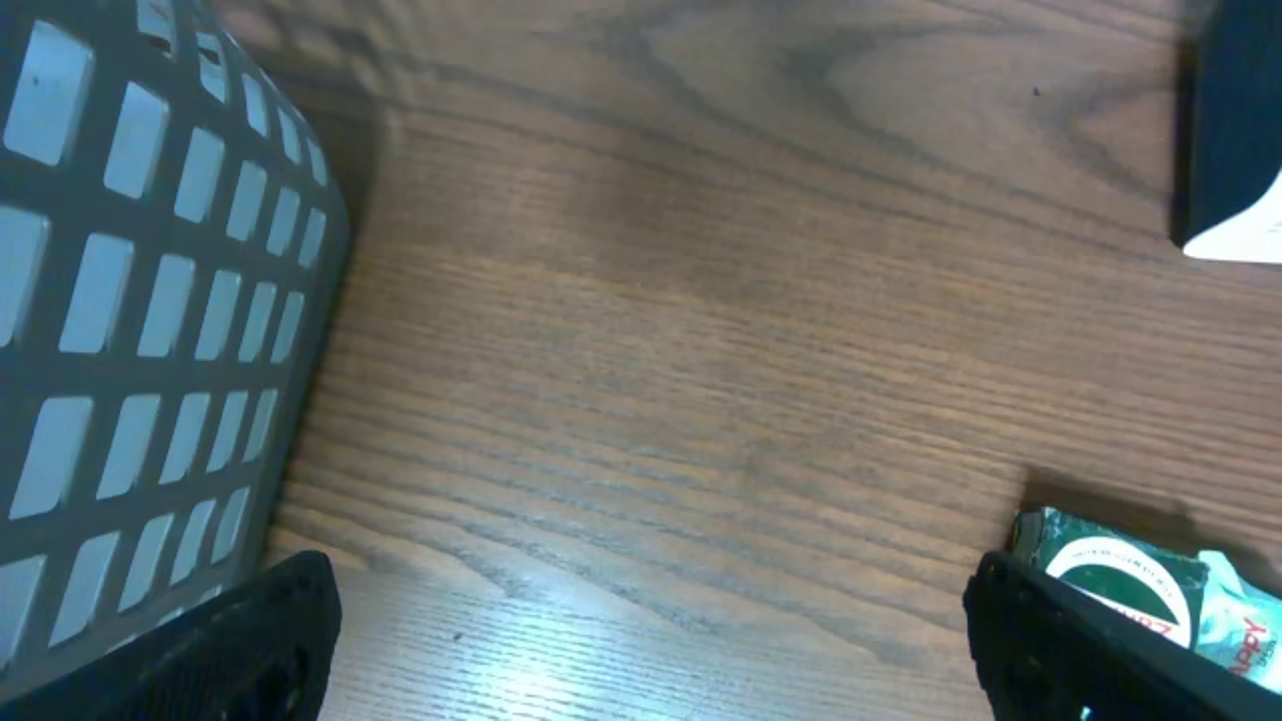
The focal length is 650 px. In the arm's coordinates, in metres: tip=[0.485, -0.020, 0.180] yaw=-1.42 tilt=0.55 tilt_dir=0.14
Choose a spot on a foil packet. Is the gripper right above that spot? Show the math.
Foil packet: pixel (1182, 593)
Spot straight below the gripper: (639, 479)
Error right in the picture ≈ 0.207 m
Error up in the picture ≈ -0.037 m
Picture right, in the arm's axes = (cos(yaw), sin(yaw)) = (cos(-1.42), sin(-1.42)) = (0.150, -0.989)
Picture up, in the arm's axes = (-sin(yaw), cos(yaw)) = (0.989, 0.150)
Move = error right × picture right + error up × picture up = 0.207 × (0.150, -0.989) + (-0.037) × (0.989, 0.150) = (-0.006, -0.210) m
Goal = tip + move = (0.485, -0.020) + (-0.006, -0.210) = (0.479, -0.230) m
Distance to move = √((-0.006)² + (-0.210)²) = 0.210 m
Lined up (within 0.02 m)? 0.210 ≥ 0.02, so no
